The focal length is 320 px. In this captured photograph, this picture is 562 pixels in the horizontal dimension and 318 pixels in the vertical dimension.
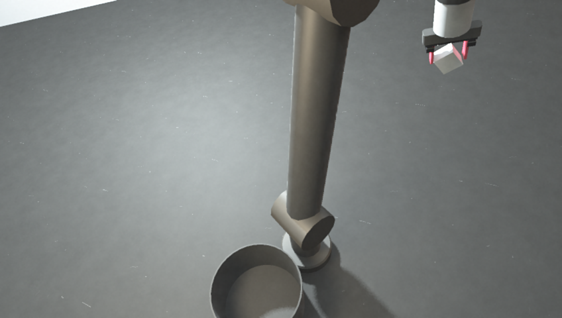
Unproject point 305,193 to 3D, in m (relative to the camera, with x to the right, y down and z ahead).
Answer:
(0.048, 0.067, 0.606)

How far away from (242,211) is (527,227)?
29.54 inches

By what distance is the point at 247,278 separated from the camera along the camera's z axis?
31.59 inches

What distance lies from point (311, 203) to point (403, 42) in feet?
3.699

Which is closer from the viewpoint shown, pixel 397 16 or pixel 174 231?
pixel 174 231

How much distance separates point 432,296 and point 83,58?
1.920m

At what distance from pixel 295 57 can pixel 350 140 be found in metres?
0.671

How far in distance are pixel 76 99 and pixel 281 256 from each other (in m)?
1.276

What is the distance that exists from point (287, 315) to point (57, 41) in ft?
6.809

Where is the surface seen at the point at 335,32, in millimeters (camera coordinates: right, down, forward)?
(69, -160, 402)

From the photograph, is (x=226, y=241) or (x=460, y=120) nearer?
(x=226, y=241)

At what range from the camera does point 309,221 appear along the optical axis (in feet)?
2.140

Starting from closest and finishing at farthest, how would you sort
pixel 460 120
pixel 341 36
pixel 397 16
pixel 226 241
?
pixel 341 36
pixel 226 241
pixel 460 120
pixel 397 16

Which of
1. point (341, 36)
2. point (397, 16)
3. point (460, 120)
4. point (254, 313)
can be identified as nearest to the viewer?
point (341, 36)

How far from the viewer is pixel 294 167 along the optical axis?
0.574 meters

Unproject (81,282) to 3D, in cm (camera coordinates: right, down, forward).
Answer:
(-54.0, 33.4, 85.6)

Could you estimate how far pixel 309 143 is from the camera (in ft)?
1.713

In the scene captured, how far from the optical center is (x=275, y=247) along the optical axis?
28.74 inches

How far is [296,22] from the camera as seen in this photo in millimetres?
415

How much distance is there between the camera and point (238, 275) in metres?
0.803

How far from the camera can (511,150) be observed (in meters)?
0.967

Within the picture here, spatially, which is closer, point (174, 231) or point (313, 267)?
point (313, 267)

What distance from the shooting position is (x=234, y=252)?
2.413 ft
